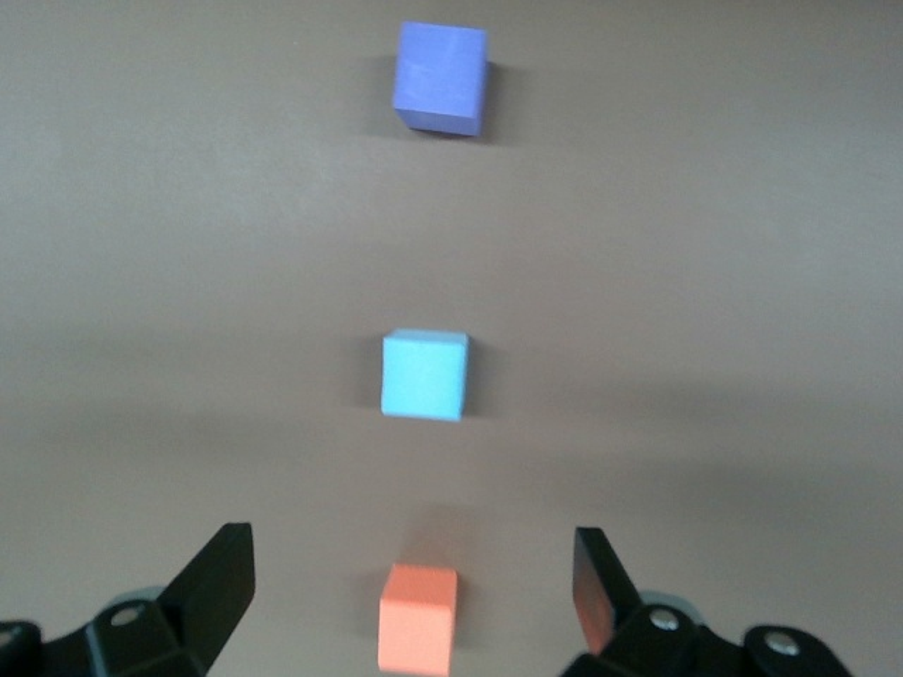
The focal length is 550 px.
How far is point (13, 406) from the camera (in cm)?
51.7
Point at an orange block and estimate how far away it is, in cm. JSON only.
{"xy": [418, 619], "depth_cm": 45.6}
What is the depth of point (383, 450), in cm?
49.6
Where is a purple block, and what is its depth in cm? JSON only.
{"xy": [442, 78], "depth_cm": 38.5}
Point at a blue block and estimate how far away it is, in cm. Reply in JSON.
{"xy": [423, 374], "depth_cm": 42.1}
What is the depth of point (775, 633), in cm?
10.1
